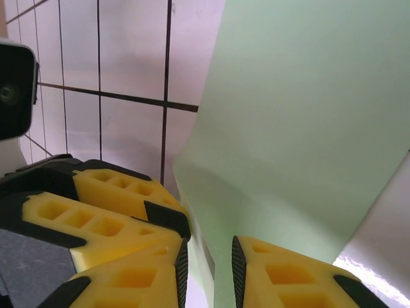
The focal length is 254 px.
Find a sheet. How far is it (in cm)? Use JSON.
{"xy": [301, 115], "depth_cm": 10.3}
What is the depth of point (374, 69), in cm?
8.3
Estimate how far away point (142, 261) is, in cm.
7.2
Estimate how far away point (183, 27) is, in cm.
14.4
